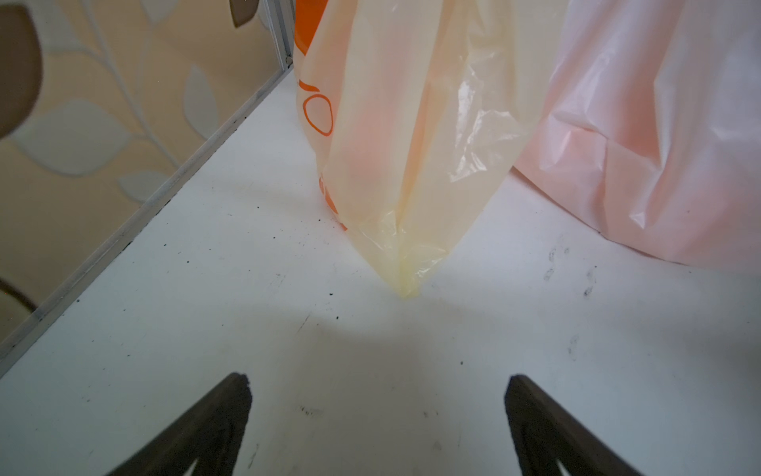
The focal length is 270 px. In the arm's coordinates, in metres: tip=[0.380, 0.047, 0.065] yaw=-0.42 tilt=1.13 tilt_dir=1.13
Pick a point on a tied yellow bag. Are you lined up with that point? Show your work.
Tied yellow bag: at (424, 78)
Where the gripper would land, going straight down: (376, 409)
Error right in the image ≈ 0.018 m
Error up in the image ≈ 0.103 m
Image right, in the arm's axes = (cos(yaw), sin(yaw)) = (cos(-0.42), sin(-0.42)) = (0.913, -0.408)
Image up, in the arm's axes = (-sin(yaw), cos(yaw)) = (0.408, 0.913)
Move = error right × image right + error up × image up = 0.018 × (0.913, -0.408) + 0.103 × (0.408, 0.913) = (0.058, 0.087) m
Target = tip + move = (0.380, 0.047) + (0.058, 0.087) = (0.438, 0.134) m
Distance to move = √(0.058² + 0.087²) = 0.105 m
Lined up (within 0.02 m)? 0.105 ≥ 0.02, so no
